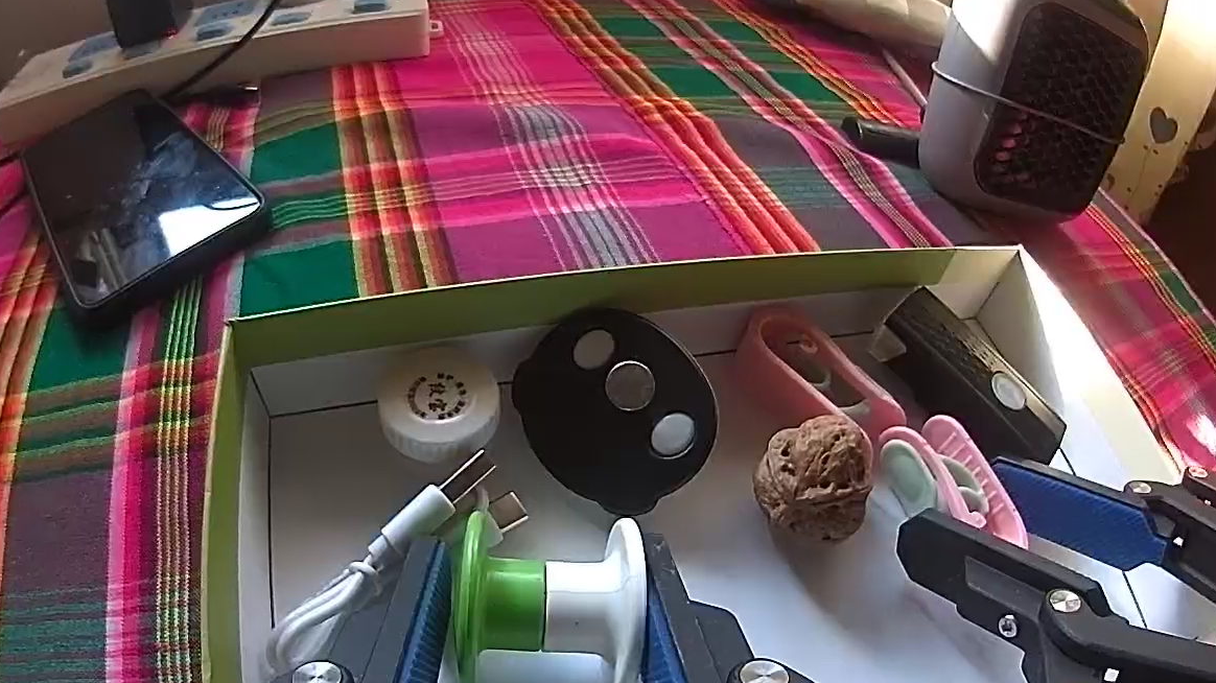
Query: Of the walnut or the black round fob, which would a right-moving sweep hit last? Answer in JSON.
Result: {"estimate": "the walnut"}
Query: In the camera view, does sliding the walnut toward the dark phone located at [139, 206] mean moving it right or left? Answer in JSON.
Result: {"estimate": "left"}
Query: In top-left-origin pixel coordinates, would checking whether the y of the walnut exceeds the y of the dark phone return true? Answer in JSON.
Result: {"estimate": "yes"}
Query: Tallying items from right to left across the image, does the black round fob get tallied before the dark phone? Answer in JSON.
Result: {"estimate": "yes"}
